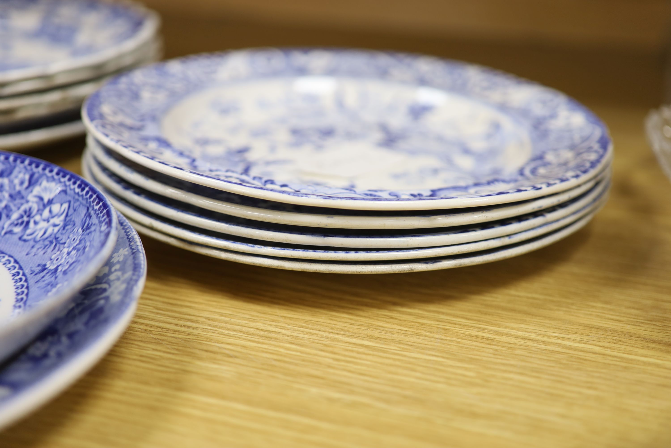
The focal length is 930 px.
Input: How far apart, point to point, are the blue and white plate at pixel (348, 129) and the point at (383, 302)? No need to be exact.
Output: 0.14m
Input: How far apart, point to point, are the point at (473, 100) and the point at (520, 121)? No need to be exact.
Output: 0.04m
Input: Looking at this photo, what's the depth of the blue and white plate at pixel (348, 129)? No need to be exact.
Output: 0.46m
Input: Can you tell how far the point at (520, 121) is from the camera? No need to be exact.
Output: 0.44m
